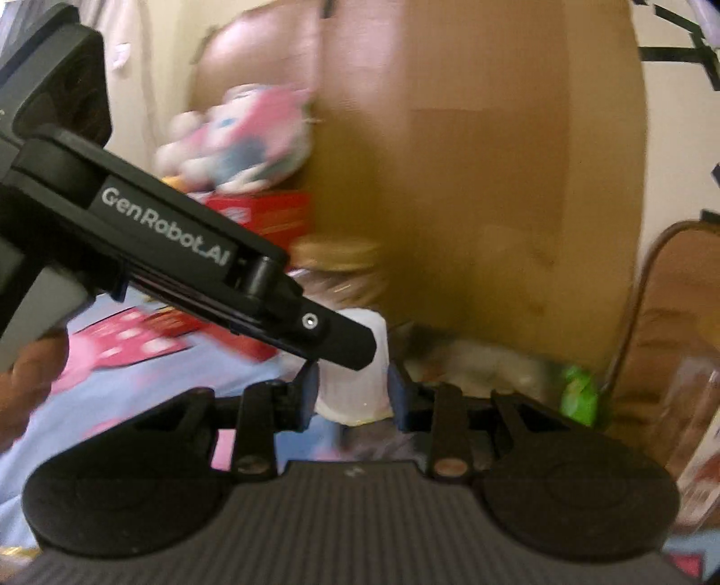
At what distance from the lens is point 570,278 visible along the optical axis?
0.285m

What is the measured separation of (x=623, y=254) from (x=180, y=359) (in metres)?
0.502

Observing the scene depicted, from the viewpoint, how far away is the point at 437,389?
3.67 inches

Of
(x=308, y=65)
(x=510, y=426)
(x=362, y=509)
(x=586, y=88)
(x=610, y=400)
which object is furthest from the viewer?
(x=308, y=65)

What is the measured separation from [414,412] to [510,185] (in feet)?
0.939

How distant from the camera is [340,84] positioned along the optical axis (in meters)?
0.375

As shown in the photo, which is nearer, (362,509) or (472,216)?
(362,509)

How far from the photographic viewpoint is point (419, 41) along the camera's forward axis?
0.301m

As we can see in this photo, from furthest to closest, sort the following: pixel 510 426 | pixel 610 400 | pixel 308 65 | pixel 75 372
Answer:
pixel 308 65
pixel 75 372
pixel 610 400
pixel 510 426

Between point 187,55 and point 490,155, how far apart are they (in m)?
0.677

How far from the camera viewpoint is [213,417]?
0.079 meters

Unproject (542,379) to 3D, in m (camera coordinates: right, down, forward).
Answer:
(0.170, 0.081, 0.258)

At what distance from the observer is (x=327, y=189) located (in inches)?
16.74

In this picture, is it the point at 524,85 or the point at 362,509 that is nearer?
the point at 362,509

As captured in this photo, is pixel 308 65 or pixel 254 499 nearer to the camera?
pixel 254 499

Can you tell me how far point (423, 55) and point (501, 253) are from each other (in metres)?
0.238

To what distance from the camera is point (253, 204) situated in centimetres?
32.8

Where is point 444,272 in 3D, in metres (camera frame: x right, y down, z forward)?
(0.103, -0.018, 0.365)

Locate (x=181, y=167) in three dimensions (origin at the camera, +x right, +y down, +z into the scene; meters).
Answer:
(-0.231, -0.164, 0.390)

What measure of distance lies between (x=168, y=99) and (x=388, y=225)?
630mm

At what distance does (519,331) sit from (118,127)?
843 mm

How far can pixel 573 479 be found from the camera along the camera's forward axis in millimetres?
44

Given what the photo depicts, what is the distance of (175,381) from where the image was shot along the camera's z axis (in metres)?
0.320
